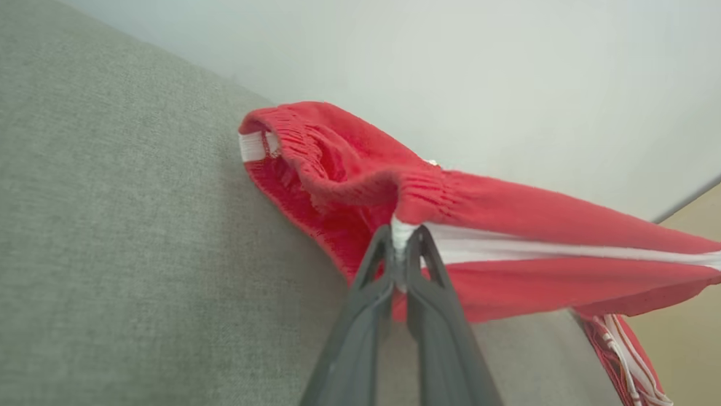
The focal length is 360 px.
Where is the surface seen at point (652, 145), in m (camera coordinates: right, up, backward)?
(0.739, 0.149, -0.824)

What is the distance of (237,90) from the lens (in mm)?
323

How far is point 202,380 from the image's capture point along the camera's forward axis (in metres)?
0.138

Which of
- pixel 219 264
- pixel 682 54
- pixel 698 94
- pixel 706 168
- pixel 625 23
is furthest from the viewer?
pixel 706 168

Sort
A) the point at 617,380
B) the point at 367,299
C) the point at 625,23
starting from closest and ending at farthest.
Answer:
1. the point at 367,299
2. the point at 617,380
3. the point at 625,23

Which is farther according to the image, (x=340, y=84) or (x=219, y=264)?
(x=340, y=84)

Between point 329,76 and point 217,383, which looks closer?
point 217,383

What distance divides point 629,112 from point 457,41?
483 millimetres

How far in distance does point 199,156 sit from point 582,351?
0.468m

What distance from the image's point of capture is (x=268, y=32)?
45.9 centimetres

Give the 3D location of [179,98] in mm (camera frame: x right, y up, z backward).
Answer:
(-122, 71, -257)

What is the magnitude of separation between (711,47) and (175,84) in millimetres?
937

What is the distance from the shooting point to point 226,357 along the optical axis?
14.9cm

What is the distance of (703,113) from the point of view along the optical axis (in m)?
0.788

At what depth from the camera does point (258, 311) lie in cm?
17.3

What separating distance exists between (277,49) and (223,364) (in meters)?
0.425

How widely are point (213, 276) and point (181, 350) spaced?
0.125 feet

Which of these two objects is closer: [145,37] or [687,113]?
[145,37]

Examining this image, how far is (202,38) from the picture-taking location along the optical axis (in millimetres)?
446

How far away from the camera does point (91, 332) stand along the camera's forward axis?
127mm

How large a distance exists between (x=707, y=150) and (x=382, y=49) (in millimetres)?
1060

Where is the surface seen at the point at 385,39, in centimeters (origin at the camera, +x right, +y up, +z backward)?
(3.7, 22.5, -50.1)

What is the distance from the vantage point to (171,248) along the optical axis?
16.8 centimetres
